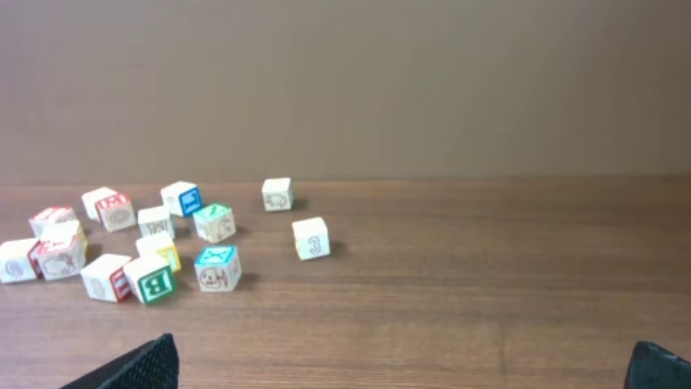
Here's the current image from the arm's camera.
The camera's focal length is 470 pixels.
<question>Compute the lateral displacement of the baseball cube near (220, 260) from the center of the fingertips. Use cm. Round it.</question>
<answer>16 centimetres to the left.</answer>
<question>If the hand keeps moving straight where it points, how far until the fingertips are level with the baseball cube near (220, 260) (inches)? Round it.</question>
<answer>Approximately 11 inches.</answer>
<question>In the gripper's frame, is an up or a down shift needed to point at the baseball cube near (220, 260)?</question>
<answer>Down.</answer>
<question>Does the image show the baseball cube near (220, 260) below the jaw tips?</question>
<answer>No.</answer>
